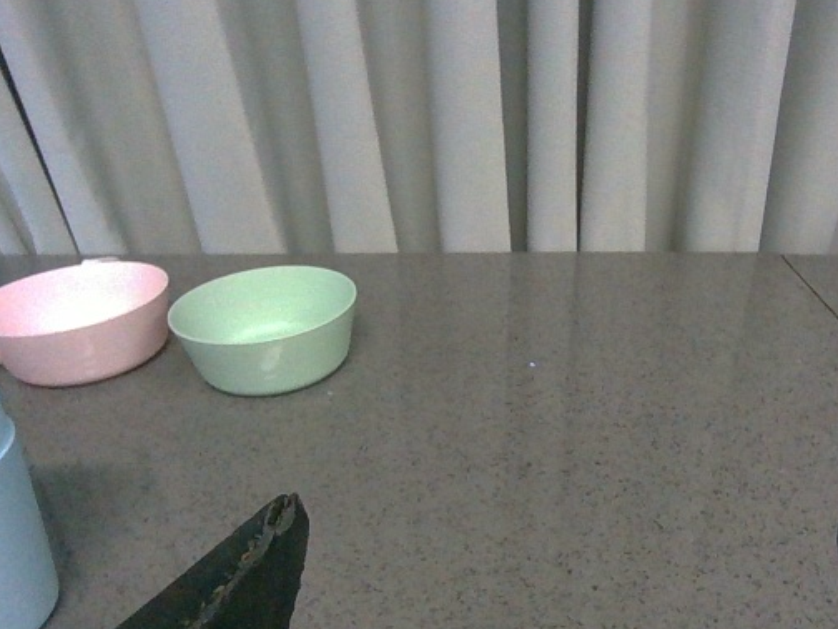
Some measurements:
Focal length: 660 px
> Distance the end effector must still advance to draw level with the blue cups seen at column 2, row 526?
9.9 centimetres ahead.
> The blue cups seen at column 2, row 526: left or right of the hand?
Hmm, left.
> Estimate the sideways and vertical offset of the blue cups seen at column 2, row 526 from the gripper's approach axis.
The gripper should go 18.9 centimetres to the left and 10.2 centimetres down.
